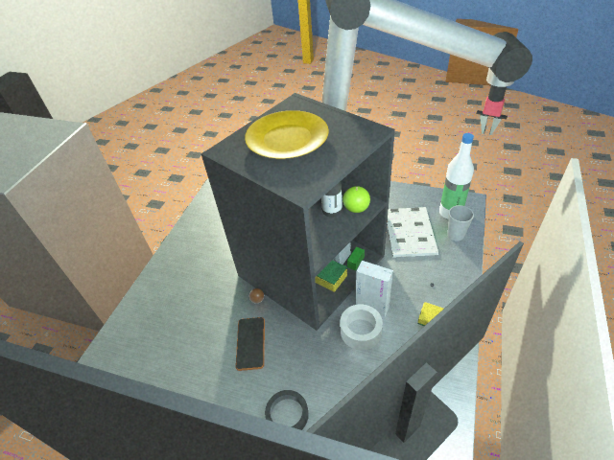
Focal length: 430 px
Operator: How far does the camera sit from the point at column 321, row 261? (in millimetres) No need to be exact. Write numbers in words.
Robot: One thousand forty-eight millimetres
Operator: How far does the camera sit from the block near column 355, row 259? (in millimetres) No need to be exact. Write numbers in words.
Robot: One thousand two hundred eighty-nine millimetres
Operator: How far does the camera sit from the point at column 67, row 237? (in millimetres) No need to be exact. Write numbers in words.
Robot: One thousand six hundred sixty millimetres
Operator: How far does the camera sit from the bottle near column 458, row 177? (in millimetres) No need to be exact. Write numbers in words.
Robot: One thousand three hundred eleven millimetres
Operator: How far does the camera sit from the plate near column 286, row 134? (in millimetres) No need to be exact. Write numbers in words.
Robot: One thousand twenty-eight millimetres
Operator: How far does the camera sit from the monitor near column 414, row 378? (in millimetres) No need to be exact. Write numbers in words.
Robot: Seven hundred eighty-seven millimetres
